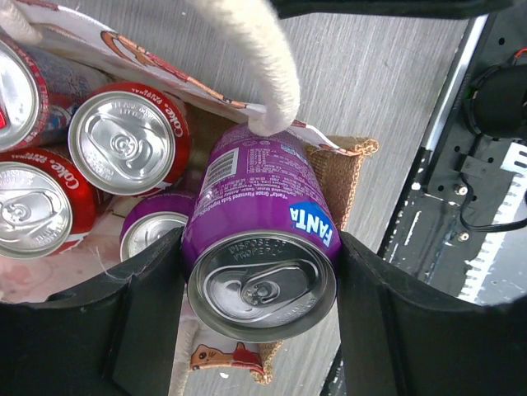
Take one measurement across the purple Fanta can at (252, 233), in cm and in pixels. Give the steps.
Real size ~ 5.8 cm
Edge pixels: (186, 227), (340, 242)
Apparent size = sqrt((340 - 186)**2 + (242 - 227)**2) = 155 px
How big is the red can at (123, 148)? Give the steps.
Real size ~ 6.1 cm
Edge pixels: (90, 182), (171, 101)
Apparent size = sqrt((171 - 90)**2 + (182 - 101)**2) = 115 px
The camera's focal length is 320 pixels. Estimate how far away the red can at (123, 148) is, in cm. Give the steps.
Distance = focal length * real size / apparent size = 320 * 6.1 / 115 = 17.0 cm
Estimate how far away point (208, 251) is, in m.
0.107
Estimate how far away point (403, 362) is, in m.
0.069
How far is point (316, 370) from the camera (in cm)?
36.5
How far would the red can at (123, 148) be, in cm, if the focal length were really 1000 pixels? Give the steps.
Distance = focal length * real size / apparent size = 1000 * 6.1 / 115 = 53.0 cm
